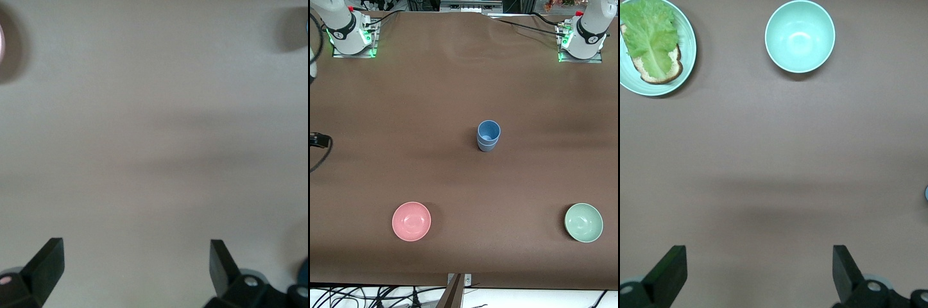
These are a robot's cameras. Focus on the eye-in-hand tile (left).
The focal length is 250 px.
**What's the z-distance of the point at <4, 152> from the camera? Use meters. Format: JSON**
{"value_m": 0.47}

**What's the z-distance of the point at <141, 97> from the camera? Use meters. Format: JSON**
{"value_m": 0.47}

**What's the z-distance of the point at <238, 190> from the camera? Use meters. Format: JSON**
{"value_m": 0.55}

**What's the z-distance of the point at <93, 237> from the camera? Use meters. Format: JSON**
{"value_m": 0.54}

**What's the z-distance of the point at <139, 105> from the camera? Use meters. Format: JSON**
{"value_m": 0.48}

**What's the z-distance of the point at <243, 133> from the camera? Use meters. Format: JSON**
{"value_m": 0.52}

